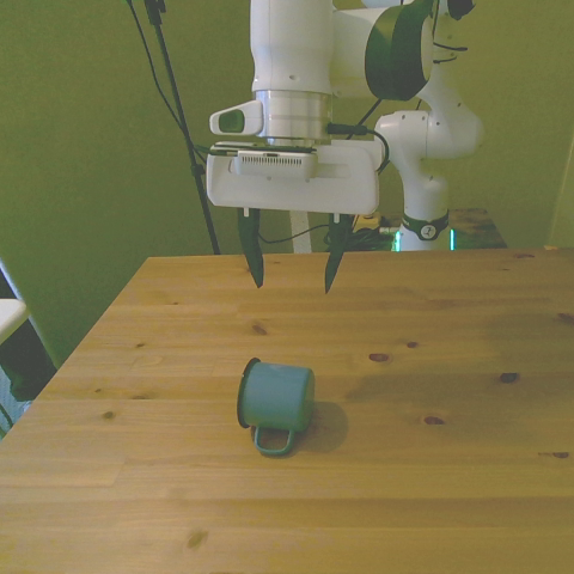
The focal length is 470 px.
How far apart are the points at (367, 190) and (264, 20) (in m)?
0.19
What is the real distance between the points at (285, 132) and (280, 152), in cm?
2.6
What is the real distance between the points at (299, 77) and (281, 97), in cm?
2.7
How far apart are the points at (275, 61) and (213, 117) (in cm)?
9.3
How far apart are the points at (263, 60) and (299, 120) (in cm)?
6.8
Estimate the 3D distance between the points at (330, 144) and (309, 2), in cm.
13.3
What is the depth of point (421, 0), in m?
0.53
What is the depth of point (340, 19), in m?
0.52
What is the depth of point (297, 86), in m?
0.47
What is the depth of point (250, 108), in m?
0.49
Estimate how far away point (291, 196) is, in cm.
52.7
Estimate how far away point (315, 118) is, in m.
0.49
